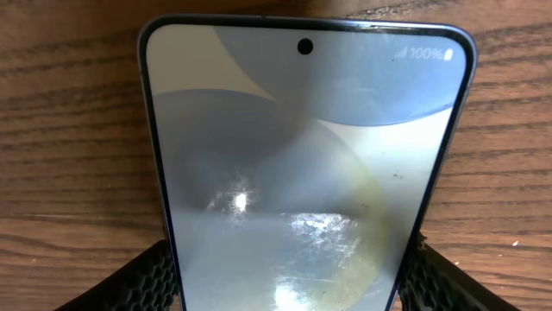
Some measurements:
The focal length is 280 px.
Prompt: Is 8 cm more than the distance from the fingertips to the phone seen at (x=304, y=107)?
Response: Yes

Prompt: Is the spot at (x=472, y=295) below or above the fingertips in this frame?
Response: Below

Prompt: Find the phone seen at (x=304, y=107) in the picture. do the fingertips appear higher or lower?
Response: Lower

